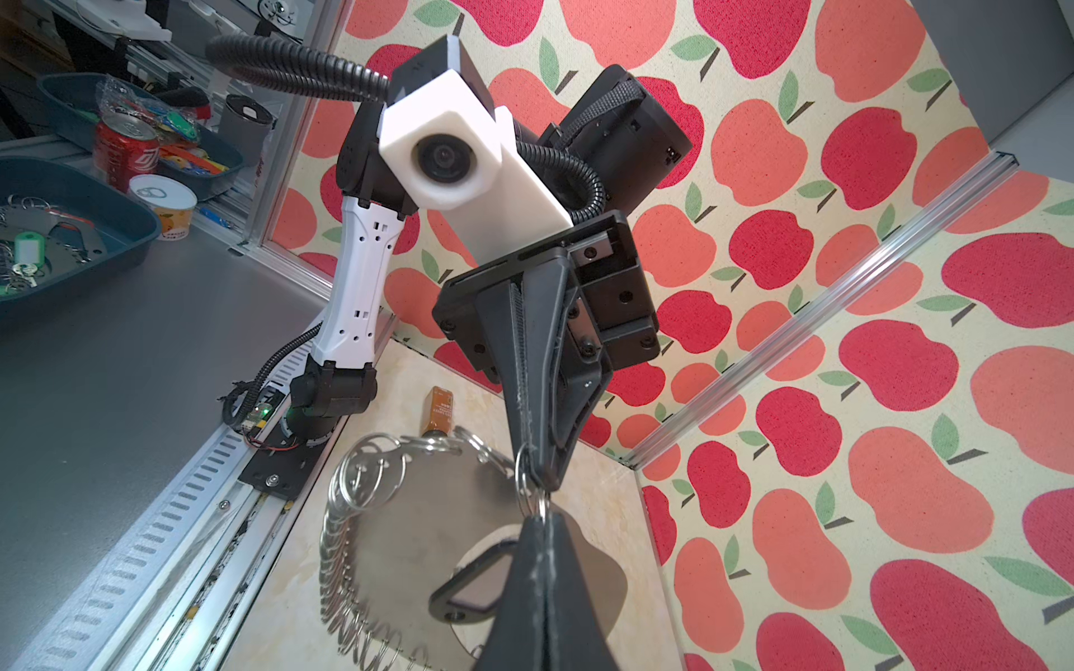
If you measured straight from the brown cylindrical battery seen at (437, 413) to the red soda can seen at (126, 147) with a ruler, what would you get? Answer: 59.2cm
